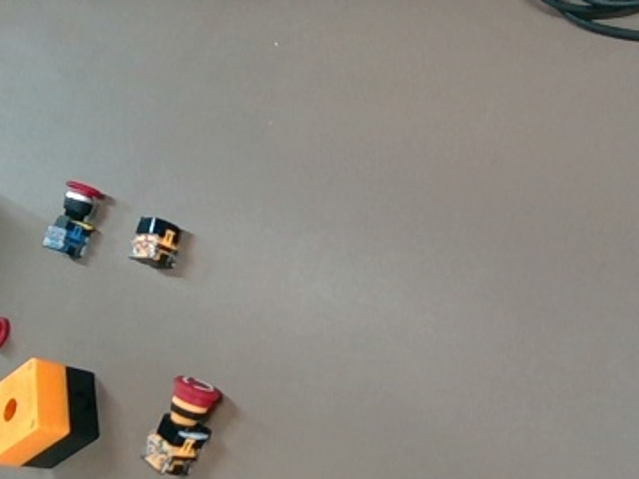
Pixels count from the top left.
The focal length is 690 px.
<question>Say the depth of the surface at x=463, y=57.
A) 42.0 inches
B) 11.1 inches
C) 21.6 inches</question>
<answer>C</answer>
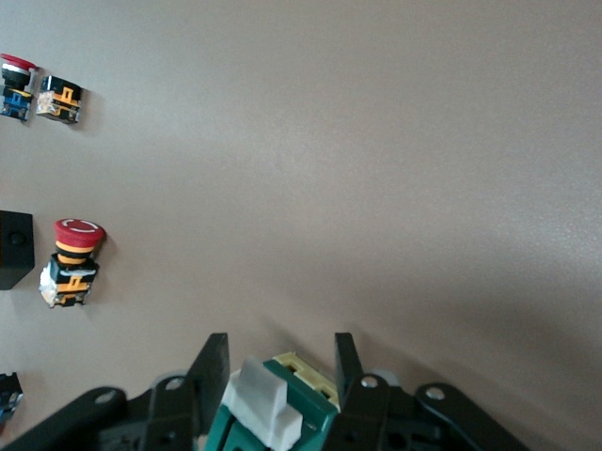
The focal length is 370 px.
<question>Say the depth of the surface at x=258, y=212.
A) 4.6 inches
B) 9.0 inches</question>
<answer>B</answer>
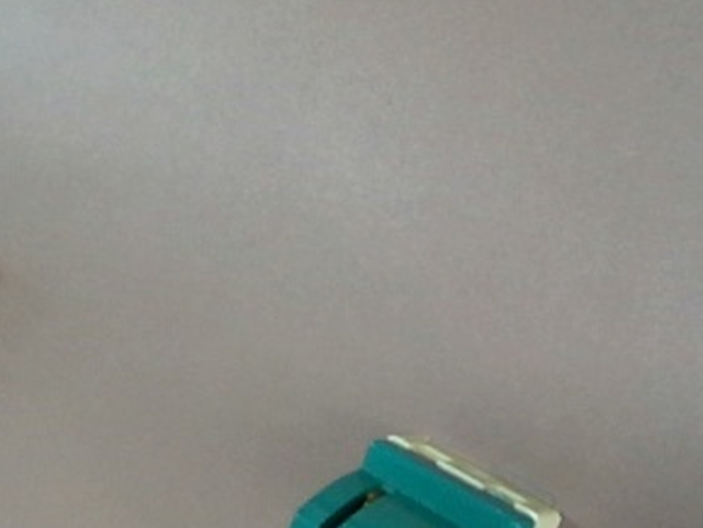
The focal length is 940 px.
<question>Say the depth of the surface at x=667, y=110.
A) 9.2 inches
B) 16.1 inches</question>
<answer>A</answer>
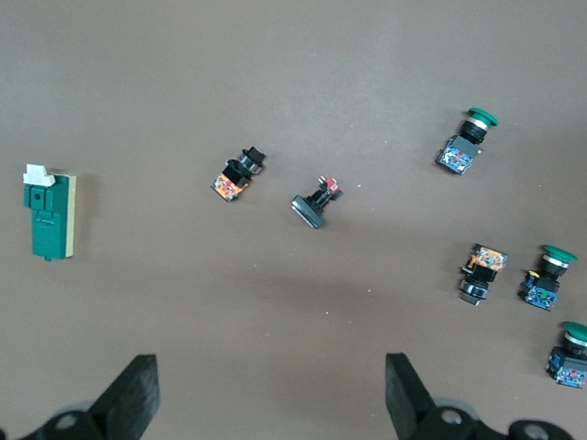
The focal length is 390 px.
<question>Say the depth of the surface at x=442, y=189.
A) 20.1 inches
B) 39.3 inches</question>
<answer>A</answer>
